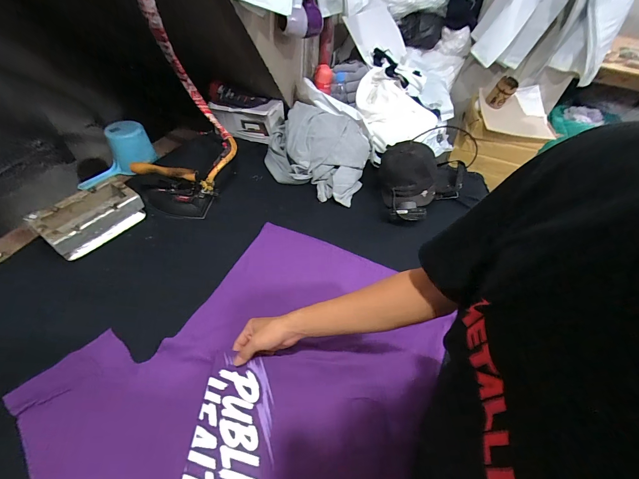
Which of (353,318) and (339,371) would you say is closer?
(353,318)

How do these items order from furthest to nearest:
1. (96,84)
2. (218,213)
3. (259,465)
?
(96,84) > (218,213) > (259,465)

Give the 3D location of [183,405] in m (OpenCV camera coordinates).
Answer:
(-0.236, 0.286, 0.522)

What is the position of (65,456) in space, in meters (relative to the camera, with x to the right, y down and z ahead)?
(-0.395, 0.338, 0.469)

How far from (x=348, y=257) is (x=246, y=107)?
0.639m

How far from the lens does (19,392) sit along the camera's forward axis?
54.2 cm

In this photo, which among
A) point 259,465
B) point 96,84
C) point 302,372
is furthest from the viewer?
point 96,84

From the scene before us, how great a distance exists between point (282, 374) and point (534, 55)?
1581mm

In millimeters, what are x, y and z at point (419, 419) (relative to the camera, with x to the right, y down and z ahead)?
(179, 321, 540)

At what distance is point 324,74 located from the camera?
1.044 m

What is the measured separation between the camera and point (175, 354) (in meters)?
0.585

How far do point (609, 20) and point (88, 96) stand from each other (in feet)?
6.218

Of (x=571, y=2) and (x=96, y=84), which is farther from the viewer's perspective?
(x=571, y=2)

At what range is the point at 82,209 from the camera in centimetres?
77.9

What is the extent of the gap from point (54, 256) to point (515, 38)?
1723 millimetres

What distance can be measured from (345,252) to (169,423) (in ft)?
1.643

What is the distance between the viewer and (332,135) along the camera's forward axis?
93.1 centimetres

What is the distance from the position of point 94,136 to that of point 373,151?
1119 millimetres

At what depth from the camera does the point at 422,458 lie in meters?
0.510

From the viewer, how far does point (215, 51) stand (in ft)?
2.894

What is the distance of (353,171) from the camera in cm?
93.6

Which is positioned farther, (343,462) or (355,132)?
(355,132)

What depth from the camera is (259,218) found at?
88.5 centimetres
